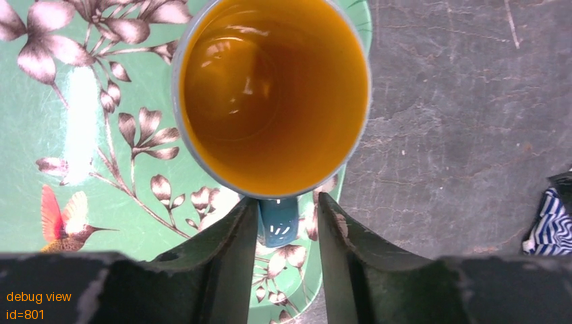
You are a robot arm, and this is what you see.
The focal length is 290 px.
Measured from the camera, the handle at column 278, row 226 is 14.6 cm away.
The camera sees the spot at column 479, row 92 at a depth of 32.3 cm.
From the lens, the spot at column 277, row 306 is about 28.4 cm away.
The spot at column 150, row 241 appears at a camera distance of 22.4 cm.
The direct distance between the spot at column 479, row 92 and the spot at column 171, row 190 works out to 33.3 cm.
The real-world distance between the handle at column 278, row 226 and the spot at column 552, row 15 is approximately 41.7 cm.
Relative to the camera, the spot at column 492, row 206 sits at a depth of 38.7 cm.
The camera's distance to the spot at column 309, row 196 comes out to 26.8 cm.
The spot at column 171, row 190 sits 22.0 cm from the camera.
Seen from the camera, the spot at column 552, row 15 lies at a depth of 33.6 cm.
